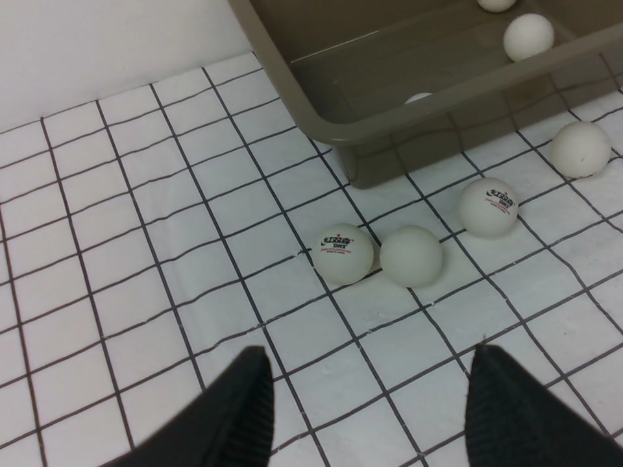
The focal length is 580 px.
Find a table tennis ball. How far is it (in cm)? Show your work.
Position in the image: (410, 250)
Opposite edges: (379, 256), (443, 256)
Span in pixels = 443 - 379 = 64 px
Physical span ~ 3.9 cm
Distance from the camera = focal length * physical span / span in pixels = 580 * 3.9 / 64 = 35.3 cm
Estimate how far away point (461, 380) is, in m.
0.34
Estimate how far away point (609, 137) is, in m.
0.45
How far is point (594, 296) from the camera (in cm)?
36.7
